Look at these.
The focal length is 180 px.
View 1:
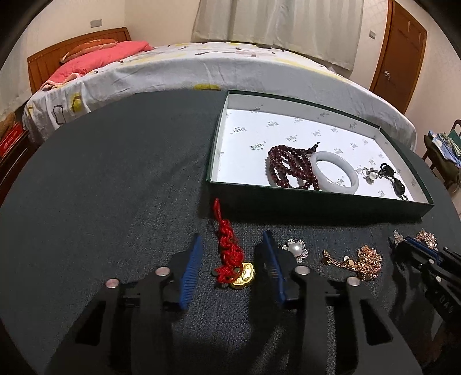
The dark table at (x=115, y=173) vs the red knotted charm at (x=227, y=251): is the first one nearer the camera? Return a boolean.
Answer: false
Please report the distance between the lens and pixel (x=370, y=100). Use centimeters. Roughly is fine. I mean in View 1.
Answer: 37
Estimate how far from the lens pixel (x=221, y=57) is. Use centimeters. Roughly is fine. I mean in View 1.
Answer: 39
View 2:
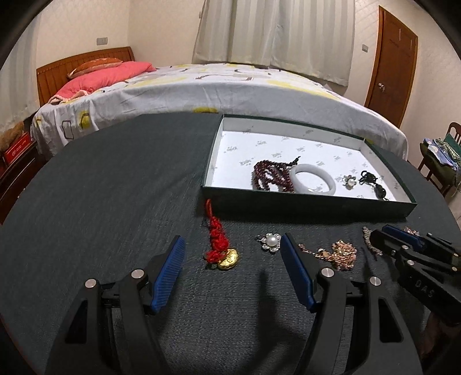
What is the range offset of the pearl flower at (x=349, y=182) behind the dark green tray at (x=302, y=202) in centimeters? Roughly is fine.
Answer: 6
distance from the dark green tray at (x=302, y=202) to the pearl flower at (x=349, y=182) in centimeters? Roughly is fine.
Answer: 12
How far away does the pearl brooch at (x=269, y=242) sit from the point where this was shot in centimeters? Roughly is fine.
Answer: 16
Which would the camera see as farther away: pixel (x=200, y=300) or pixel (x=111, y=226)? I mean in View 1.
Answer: pixel (x=111, y=226)
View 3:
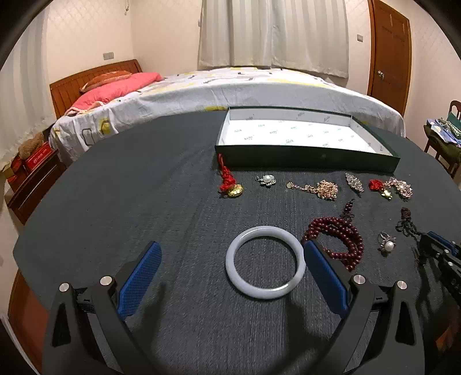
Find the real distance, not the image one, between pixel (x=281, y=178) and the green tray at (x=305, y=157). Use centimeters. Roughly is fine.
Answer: 5
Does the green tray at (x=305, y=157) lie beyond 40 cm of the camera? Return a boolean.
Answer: false
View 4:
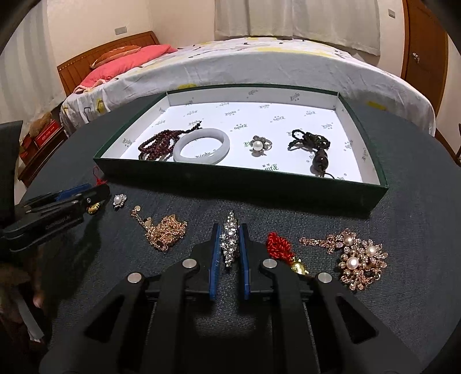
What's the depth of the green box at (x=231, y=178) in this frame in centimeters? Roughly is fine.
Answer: 14
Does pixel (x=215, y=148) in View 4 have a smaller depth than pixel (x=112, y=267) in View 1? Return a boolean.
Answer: false
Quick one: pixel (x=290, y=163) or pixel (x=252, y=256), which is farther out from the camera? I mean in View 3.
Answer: pixel (x=290, y=163)
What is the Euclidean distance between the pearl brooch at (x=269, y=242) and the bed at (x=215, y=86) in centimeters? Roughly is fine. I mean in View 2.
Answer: 49
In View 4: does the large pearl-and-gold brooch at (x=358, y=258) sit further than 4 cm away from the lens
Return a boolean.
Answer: true
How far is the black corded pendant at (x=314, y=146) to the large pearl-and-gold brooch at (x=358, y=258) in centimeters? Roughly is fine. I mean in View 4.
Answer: 13
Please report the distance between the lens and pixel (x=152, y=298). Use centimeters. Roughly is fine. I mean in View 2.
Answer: 6
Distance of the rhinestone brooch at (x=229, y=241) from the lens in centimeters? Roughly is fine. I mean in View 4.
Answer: 12
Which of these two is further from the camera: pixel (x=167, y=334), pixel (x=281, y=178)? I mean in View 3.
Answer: pixel (x=281, y=178)
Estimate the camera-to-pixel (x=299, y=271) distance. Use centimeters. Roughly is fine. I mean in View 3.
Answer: 13
